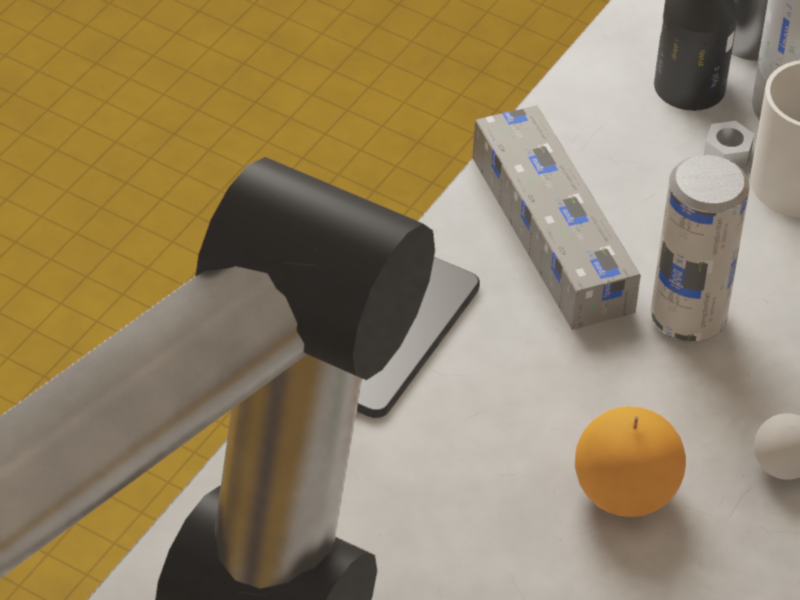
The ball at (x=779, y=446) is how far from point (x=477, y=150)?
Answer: Close to 0.35 metres.
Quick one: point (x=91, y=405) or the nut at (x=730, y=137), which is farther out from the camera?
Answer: The nut at (x=730, y=137) is more distant.
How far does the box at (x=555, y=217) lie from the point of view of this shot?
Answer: I'd say 2.09 metres.
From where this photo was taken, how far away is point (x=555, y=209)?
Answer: That's 2.09 metres.
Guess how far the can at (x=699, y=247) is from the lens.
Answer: Roughly 1.99 metres from the viewpoint.
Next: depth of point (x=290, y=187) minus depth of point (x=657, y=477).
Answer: Roughly -0.34 metres.
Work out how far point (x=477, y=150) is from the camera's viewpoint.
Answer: It's 2.16 metres away.
